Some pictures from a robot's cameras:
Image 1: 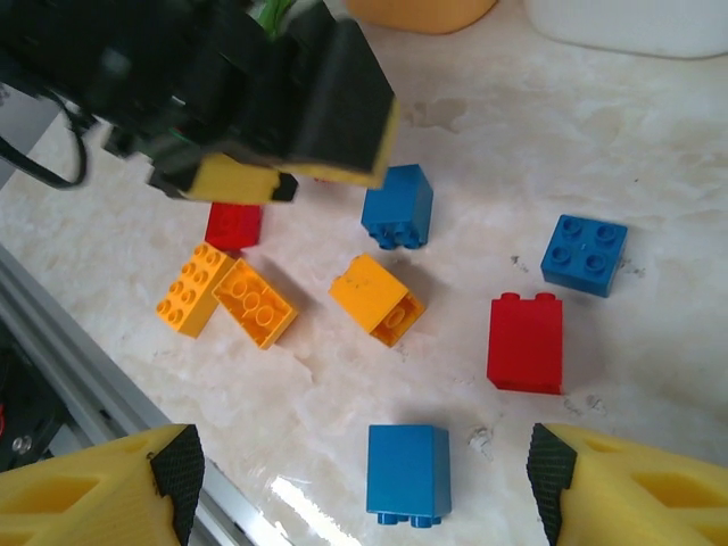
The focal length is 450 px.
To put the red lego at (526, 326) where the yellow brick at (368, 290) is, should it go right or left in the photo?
Left.
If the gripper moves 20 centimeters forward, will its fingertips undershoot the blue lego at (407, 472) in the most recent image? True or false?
False.
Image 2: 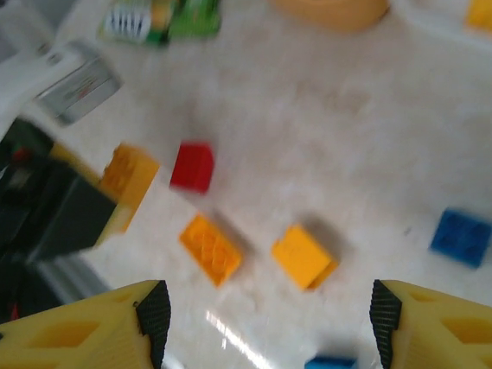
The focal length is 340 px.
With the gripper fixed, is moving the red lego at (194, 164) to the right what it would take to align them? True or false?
True.
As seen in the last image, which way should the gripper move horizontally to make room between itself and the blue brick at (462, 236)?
Left.
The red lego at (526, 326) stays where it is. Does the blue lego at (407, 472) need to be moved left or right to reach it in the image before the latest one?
Right.
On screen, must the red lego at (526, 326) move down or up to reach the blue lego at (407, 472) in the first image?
Down.
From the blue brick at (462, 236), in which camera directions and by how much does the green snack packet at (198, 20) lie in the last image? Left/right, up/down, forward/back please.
21.5 centimeters to the left; 22.5 centimeters up; 18.2 centimeters forward.
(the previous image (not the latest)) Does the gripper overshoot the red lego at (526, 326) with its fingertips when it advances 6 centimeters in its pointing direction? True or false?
False.
